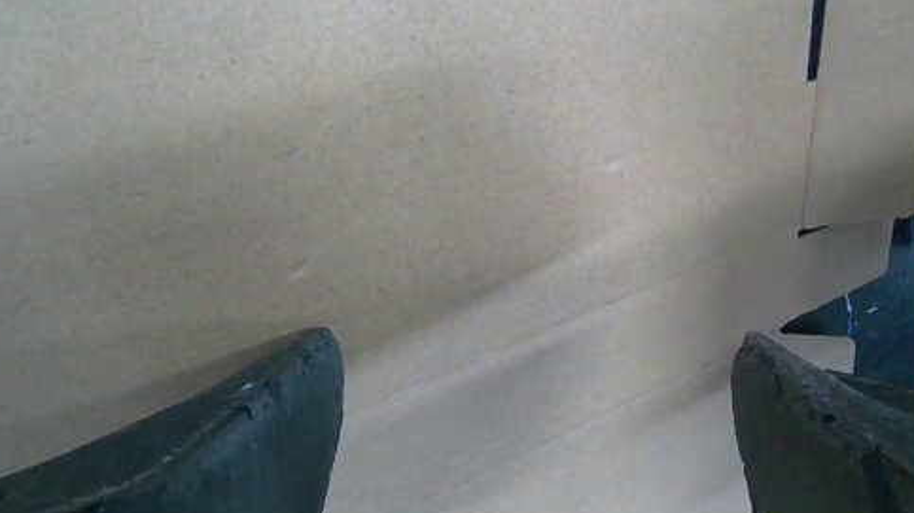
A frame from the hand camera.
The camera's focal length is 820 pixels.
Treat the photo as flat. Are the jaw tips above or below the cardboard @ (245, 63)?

below

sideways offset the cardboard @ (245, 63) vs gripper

left: 43 millimetres

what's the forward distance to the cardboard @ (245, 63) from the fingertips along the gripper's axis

around 17 millimetres

